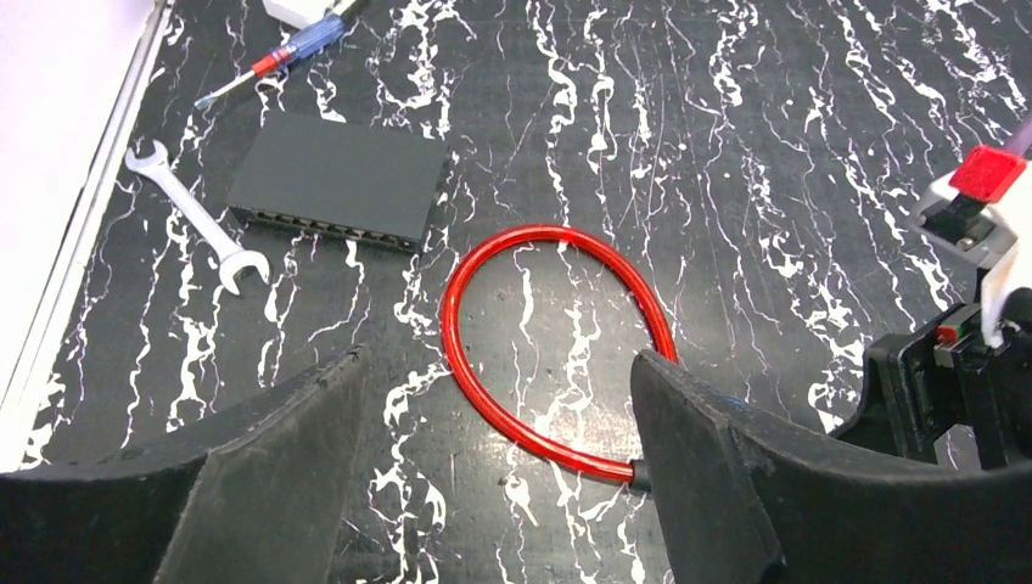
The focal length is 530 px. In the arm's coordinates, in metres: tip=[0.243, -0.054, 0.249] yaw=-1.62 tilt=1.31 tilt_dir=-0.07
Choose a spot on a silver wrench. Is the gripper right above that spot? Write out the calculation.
Silver wrench: at (195, 219)
Where the gripper would land: (479, 467)
Gap right in the image ≈ -0.237 m
Gap up in the image ≈ 0.190 m
Image right, in the arm's axes = (cos(yaw), sin(yaw)) = (cos(-1.62), sin(-1.62)) = (-0.049, -0.999)
Image up, in the arm's axes = (-sin(yaw), cos(yaw)) = (0.999, -0.049)
Move = gap right × image right + gap up × image up = -0.237 × (-0.049, -0.999) + 0.190 × (0.999, -0.049) = (0.201, 0.227) m
Target = tip + move = (0.243, -0.054) + (0.201, 0.227) = (0.444, 0.173) m
Distance to move = √(0.201² + 0.227²) = 0.303 m
Lined up (within 0.02 m)? 0.303 ≥ 0.02, so no
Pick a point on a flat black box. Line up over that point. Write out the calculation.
Flat black box: at (336, 183)
Where the gripper would land: (479, 467)
Gap right in the image ≈ -0.121 m
Gap up in the image ≈ 0.215 m
Image right, in the arm's axes = (cos(yaw), sin(yaw)) = (cos(-1.62), sin(-1.62)) = (-0.049, -0.999)
Image up, in the arm's axes = (-sin(yaw), cos(yaw)) = (0.999, -0.049)
Move = gap right × image right + gap up × image up = -0.121 × (-0.049, -0.999) + 0.215 × (0.999, -0.049) = (0.221, 0.110) m
Target = tip + move = (0.243, -0.054) + (0.221, 0.110) = (0.464, 0.056) m
Distance to move = √(0.221² + 0.110²) = 0.247 m
Lined up before moving (within 0.02 m)? 0.247 ≥ 0.02, so no
